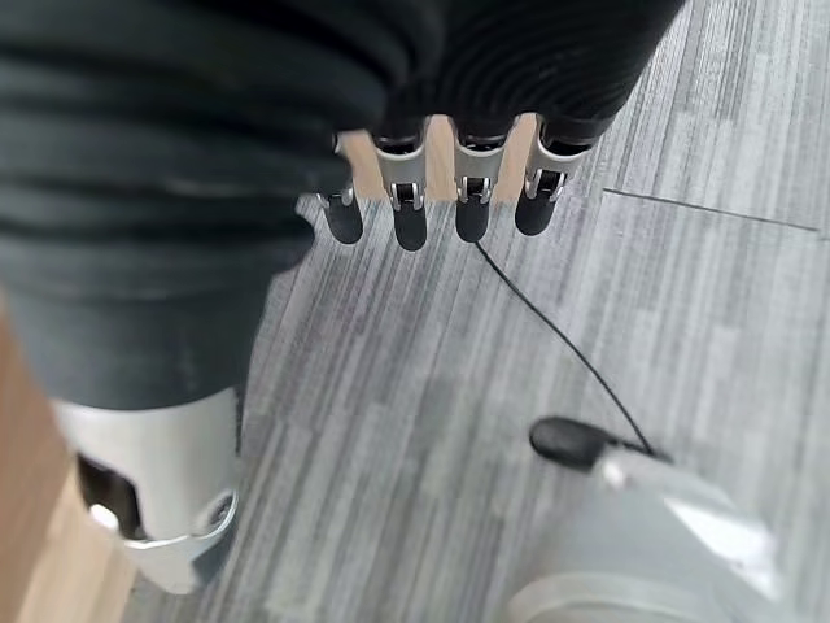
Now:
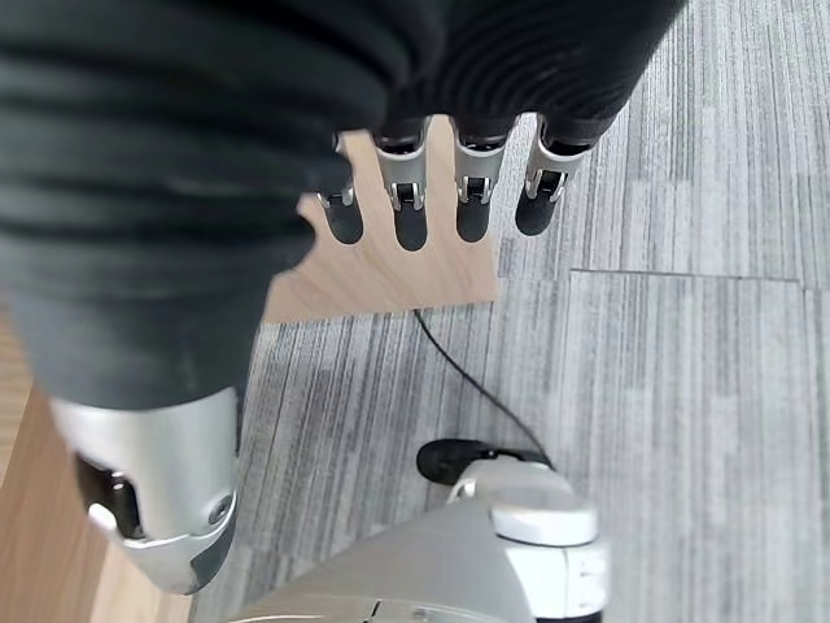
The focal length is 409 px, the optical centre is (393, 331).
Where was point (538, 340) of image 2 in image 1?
[559, 254]
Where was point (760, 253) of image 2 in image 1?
[788, 200]
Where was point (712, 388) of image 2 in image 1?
[718, 319]
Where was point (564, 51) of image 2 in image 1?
on the gripper
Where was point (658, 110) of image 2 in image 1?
[713, 48]
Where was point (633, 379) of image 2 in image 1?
[644, 301]
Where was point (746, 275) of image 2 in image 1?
[770, 219]
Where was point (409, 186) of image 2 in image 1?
on the gripper
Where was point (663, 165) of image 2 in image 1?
[710, 101]
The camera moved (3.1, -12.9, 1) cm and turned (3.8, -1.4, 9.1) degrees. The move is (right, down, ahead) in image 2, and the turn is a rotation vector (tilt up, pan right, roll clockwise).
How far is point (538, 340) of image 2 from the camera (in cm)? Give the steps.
Same point in image 1: (559, 254)
Lens distortion: small
Corrected for the turn = (559, 254) rotated by (-3.8, 1.4, -9.1) degrees = (556, 255)
Shift in y = 255 - 340 = -85 px
Pixels from centre = 255 - 331 = -76 px
Depth = (focal length * move down - pixels from centre * move ahead) / shift = (409 * (-12.9) - (-76) * 1) / (-85) = (-5276.1 - (-76)) / (-85) = -5200.1 / (-85) = 61.2 cm
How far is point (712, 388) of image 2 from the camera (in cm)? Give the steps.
Same point in image 1: (718, 319)
Lens distortion: small
Corrected for the turn = (718, 319) rotated by (-3.8, 1.4, -9.1) degrees = (729, 293)
Shift in y = 293 - 388 = -95 px
Pixels from centre = 293 - 331 = -38 px
Depth = (focal length * move down - pixels from centre * move ahead) / shift = (409 * (-12.9) - (-38) * 1) / (-95) = (-5276.1 - (-38)) / (-95) = -5238.1 / (-95) = 55.1 cm
